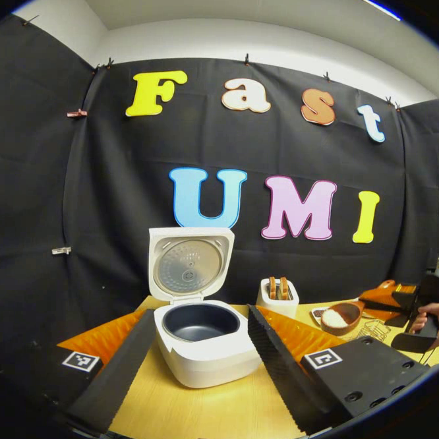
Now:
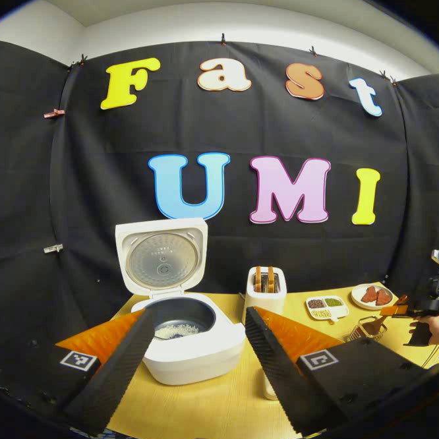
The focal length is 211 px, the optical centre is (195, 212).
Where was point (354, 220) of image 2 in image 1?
[354, 239]
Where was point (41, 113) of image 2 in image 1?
[64, 111]
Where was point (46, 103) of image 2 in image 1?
[71, 102]
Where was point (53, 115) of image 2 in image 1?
[76, 115]
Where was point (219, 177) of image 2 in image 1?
[235, 193]
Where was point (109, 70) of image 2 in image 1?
[136, 77]
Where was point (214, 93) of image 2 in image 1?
[236, 112]
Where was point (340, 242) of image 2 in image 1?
[341, 258]
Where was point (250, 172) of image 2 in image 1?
[264, 190]
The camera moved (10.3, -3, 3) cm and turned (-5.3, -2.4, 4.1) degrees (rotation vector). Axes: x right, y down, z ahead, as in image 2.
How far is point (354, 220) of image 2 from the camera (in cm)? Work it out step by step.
Same point in image 1: (354, 239)
Lens distortion: too large to triangulate
Depth ≈ 72.3 cm
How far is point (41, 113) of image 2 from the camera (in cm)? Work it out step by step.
Same point in image 1: (64, 111)
Lens distortion: too large to triangulate
Depth ≈ 71.0 cm
